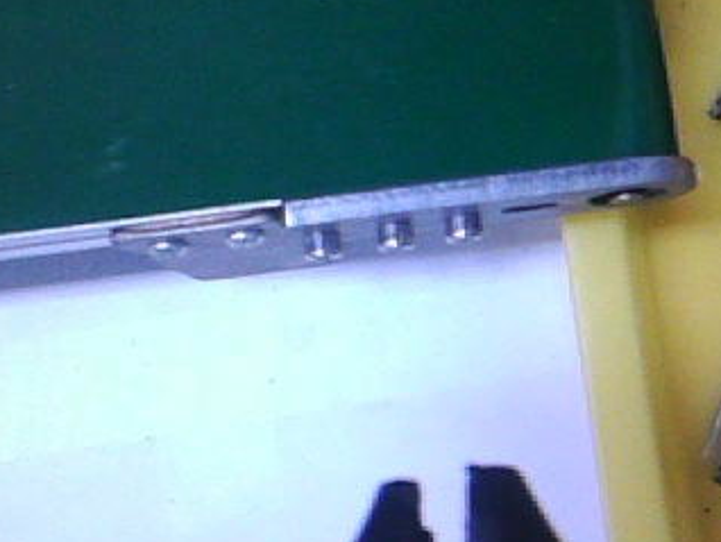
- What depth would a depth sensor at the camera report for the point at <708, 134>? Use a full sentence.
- The camera is separated from the point at <708, 134> by 27.7 cm.
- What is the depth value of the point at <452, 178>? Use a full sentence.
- The point at <452, 178> lies at roughly 21.3 cm from the camera.
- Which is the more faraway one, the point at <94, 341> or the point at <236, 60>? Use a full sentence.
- In terms of distance to the camera, between the point at <94, 341> and the point at <236, 60> the larger belongs to the point at <94, 341>.
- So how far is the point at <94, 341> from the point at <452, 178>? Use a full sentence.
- The point at <94, 341> and the point at <452, 178> sit about 12.1 cm from each other.
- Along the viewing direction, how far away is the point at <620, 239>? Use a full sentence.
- The image puts the point at <620, 239> at a depth of 24.6 cm.
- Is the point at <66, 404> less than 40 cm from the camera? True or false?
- True.
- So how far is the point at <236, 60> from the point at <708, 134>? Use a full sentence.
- Going straight from the point at <236, 60> to the point at <708, 134> covers 12.6 cm.
